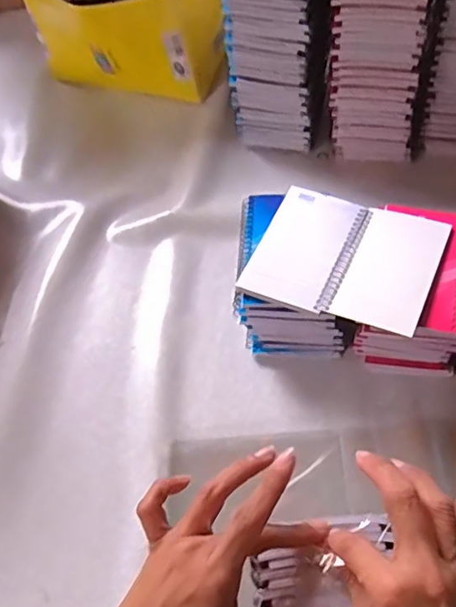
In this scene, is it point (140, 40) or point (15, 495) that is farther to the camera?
point (140, 40)

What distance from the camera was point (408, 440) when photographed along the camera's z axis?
0.487m

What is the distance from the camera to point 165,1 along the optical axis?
2.112ft

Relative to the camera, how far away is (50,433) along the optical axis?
1.792 ft

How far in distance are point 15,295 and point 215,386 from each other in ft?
0.819

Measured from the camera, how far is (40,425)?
552 mm

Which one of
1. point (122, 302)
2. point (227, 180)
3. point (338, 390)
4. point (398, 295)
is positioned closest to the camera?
point (398, 295)

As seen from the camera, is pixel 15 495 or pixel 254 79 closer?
pixel 15 495

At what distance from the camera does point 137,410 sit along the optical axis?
1.795ft

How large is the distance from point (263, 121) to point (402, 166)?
6.98 inches

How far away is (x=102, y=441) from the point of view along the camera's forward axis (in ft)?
1.754

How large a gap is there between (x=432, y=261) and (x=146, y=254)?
1.017ft

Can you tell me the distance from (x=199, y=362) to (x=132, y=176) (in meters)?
0.268

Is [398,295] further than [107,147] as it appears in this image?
No

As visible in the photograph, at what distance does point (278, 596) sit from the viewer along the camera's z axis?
328 millimetres

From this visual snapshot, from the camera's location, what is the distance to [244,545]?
0.291 m

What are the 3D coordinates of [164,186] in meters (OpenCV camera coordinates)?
(-0.072, -0.136, 0.685)

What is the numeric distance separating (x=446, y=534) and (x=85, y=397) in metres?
0.385

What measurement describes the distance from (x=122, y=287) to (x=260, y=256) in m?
0.175

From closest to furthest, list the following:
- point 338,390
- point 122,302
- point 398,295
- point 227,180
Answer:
point 398,295, point 338,390, point 122,302, point 227,180

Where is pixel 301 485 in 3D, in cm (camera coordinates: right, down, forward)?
(6.7, 16.6, 48.8)

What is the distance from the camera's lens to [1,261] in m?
0.649

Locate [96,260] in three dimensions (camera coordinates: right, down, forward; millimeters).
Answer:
(-143, -46, 638)
